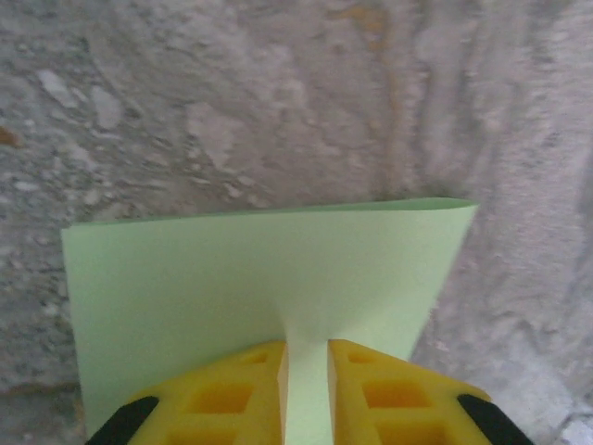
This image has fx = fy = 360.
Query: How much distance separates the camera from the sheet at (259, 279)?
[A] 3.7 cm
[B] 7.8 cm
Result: [B] 7.8 cm
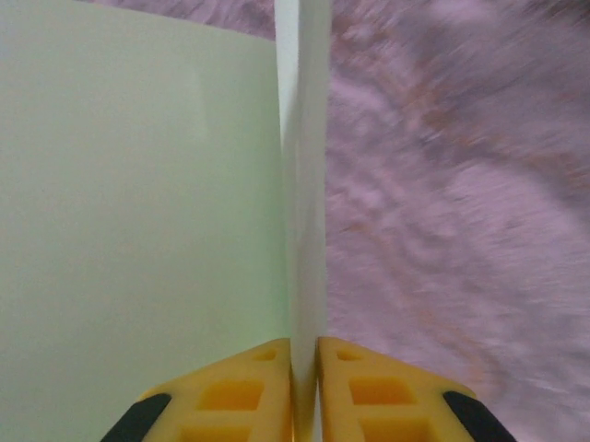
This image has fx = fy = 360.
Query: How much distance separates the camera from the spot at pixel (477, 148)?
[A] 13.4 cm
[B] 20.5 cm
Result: [B] 20.5 cm
